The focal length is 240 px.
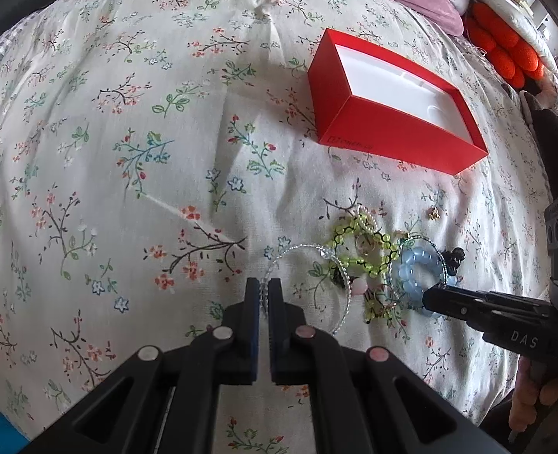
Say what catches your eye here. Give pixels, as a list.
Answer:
- orange cushion [507,43]
- purple pillow [428,4]
- clear necklace [311,276]

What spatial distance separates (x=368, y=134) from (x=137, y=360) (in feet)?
0.63

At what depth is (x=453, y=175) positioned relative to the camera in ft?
0.71

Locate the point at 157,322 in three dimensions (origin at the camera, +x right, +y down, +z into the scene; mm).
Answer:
(-67, 54, 115)

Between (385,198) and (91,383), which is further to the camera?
(385,198)

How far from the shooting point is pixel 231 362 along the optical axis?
0.07 meters

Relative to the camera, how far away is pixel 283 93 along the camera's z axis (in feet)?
0.59

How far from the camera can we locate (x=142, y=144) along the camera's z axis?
13.9 centimetres

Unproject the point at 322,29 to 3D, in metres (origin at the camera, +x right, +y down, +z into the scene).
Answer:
(0.060, -0.246, 0.220)

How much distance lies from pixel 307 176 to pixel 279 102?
0.07 metres

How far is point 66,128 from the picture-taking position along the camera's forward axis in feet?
0.43

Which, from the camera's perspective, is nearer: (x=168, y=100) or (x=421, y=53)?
(x=168, y=100)

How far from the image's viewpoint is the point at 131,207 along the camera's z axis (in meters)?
0.13

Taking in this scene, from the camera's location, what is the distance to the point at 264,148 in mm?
160

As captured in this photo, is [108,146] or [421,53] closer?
[108,146]

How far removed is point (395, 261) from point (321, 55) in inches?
7.03

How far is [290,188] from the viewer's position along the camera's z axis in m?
0.16

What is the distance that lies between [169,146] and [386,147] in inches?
6.60
